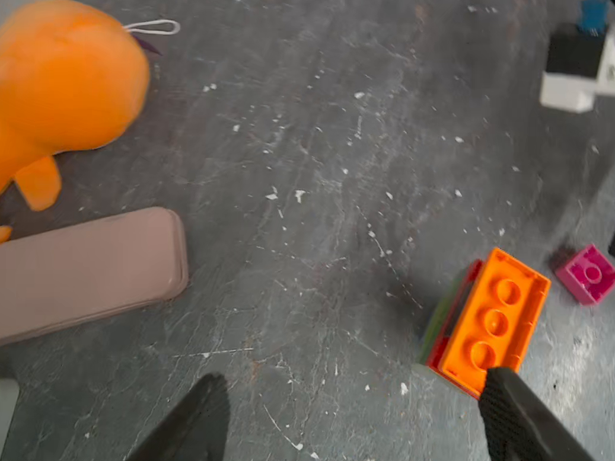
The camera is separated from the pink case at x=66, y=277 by 29.5 centimetres.
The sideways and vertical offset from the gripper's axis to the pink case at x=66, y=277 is 21.4 centimetres left and 11.0 centimetres down.
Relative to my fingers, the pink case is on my left.
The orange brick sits 12.3 centimetres from the gripper's fingertips.
